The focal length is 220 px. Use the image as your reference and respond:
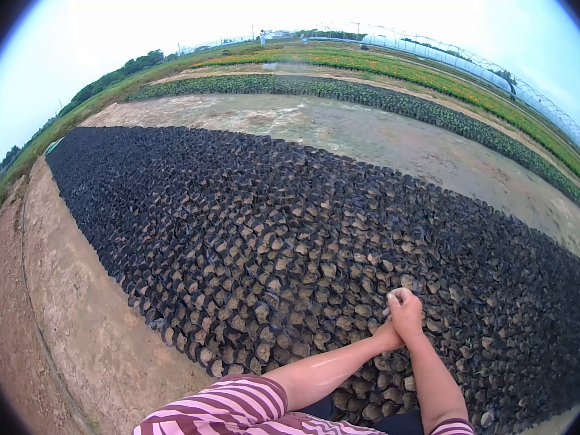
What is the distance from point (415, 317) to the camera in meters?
0.37

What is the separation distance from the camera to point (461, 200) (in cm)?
117.0

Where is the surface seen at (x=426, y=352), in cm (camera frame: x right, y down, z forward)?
(26.8, 26.6, 31.7)

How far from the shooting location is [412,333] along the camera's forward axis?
35.7 centimetres

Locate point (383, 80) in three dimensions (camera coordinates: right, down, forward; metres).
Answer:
(2.567, -3.856, 4.962)

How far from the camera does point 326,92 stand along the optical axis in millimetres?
2950

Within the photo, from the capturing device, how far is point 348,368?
0.34m

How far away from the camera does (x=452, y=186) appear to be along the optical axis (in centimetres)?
138.6

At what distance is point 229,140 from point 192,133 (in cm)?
53.4

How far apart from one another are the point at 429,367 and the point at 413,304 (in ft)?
0.48

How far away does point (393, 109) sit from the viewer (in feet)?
8.26

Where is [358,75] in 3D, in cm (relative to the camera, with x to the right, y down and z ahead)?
(191.7, -412.2, 525.5)

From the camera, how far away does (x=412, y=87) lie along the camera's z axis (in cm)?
473.1

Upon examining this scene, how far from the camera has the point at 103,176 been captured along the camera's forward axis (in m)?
1.56
